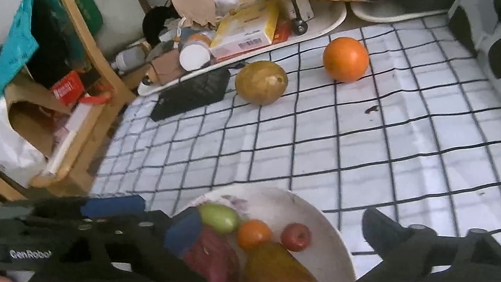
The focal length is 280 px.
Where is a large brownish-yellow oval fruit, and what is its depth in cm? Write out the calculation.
Pixel: (262, 82)
Opposite edges: (241, 69), (281, 95)
Span in pixels = √((281 − 241)² + (95 − 69)²) = 48 px
Actual span ≈ 5.8 cm
Depth = focal length × actual span / span in pixels = 280 × 5.8 / 48 = 33.8 cm
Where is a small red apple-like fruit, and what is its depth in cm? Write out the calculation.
Pixel: (296, 236)
Opposite edges: (280, 237), (311, 237)
Span in pixels = 311 − 280 = 31 px
Actual span ≈ 2.3 cm
Depth = focal length × actual span / span in pixels = 280 × 2.3 / 31 = 20.8 cm
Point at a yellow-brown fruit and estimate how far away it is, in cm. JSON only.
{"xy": [275, 264], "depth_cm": 17.7}
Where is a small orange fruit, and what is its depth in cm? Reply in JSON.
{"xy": [253, 233], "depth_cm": 21.1}
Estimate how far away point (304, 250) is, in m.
0.202
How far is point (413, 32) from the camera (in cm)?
32.0
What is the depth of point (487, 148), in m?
0.196
